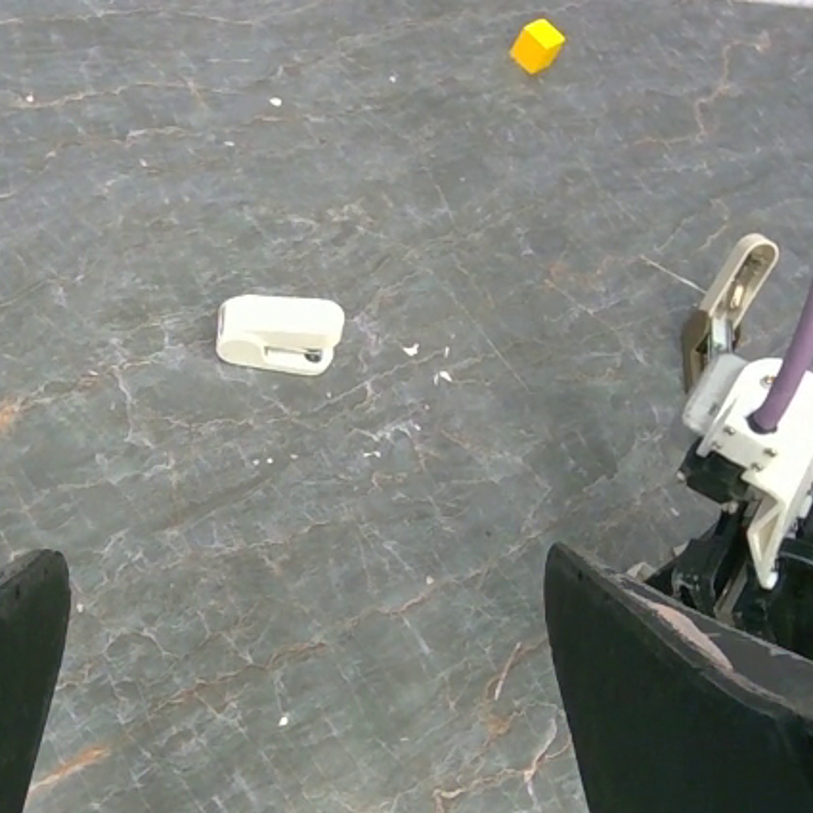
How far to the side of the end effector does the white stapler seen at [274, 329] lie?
Left: 1.7 cm.
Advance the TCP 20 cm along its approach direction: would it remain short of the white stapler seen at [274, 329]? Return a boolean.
True
